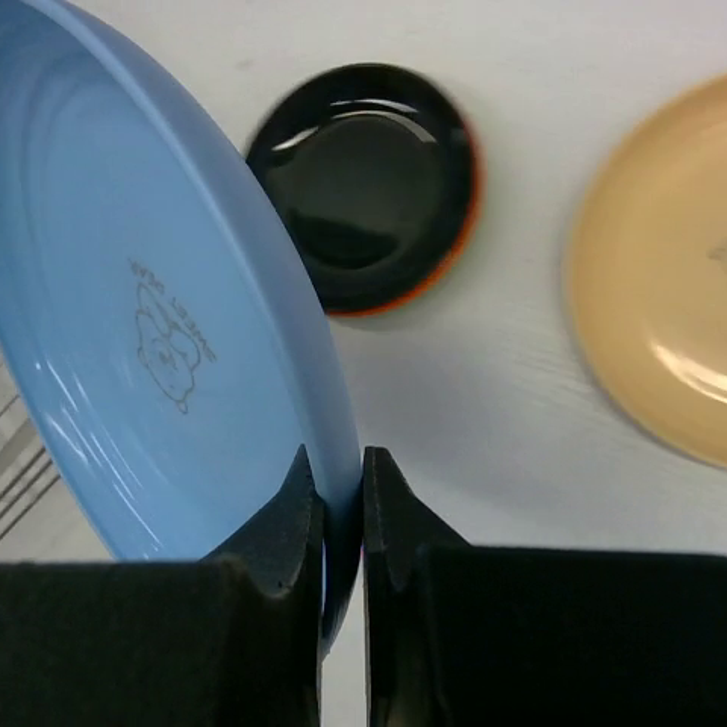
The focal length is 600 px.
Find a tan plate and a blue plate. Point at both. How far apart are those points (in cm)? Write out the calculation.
Tan plate: at (697, 258), depth ≈ 30.5 cm
Blue plate: at (155, 311), depth ≈ 17.3 cm
Difference in the image plane ≈ 23.9 cm
Depth difference = 30.5 - 17.3 = 13.2 cm
Straight-line distance = sqrt(difference in the image plane^2 + depth difference^2) = sqrt(23.9^2 + 13.2^2) = 27.3 cm
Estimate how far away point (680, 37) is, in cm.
31.9
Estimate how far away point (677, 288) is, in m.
0.31
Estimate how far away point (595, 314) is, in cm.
31.1
